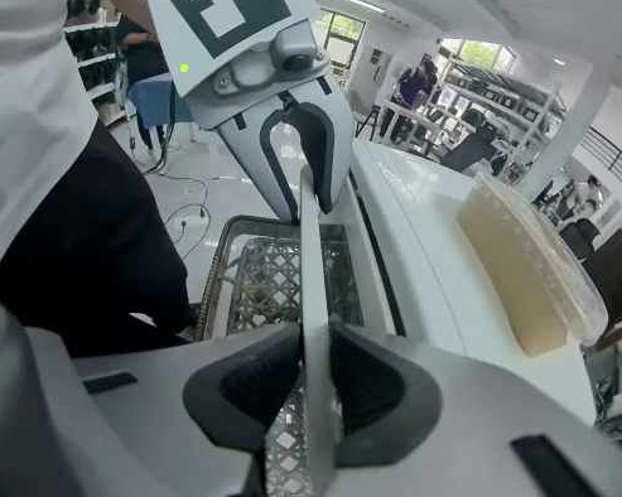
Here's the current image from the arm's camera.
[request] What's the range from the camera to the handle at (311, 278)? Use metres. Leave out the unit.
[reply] 0.122
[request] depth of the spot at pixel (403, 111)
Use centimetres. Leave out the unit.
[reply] 212.8
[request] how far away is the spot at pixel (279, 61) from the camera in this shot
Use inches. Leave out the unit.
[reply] 3.5
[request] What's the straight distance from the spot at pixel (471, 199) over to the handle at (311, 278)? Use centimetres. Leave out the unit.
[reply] 16.0
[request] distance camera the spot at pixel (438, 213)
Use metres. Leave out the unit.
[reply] 0.148
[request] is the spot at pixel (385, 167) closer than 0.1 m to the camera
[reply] No.
